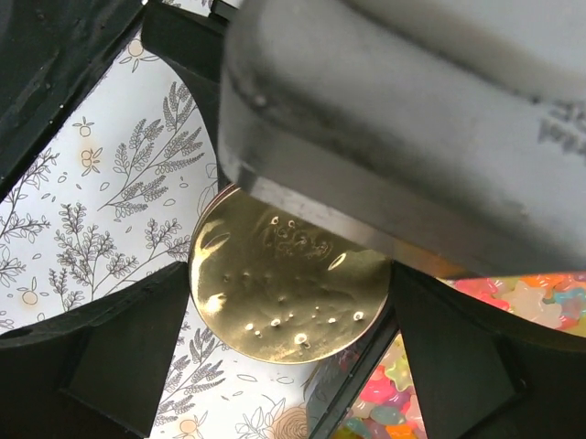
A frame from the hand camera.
Prompt: Is the lid near (x=284, y=283) more in the foreground than point (x=428, y=369)?
Response: no

Prompt: If I'm looking through this camera, how far away is point (x=196, y=120)?
Response: 0.191 meters

Prompt: Tell me which of point (x=369, y=422) and point (x=171, y=305) sits nearer to the lens.
Response: point (x=171, y=305)

Prompt: Determine whether point (x=241, y=375) or point (x=274, y=139) is closer to the camera.
Response: point (x=274, y=139)

Prompt: Measure the straight-line distance from the lid near (x=284, y=283) to point (x=274, y=139).
Response: 0.117 meters

Prompt: Quick one: depth of point (x=26, y=170)?
Response: 0.198 meters

Prompt: distance point (x=369, y=422) and point (x=428, y=369)
Response: 0.138 meters

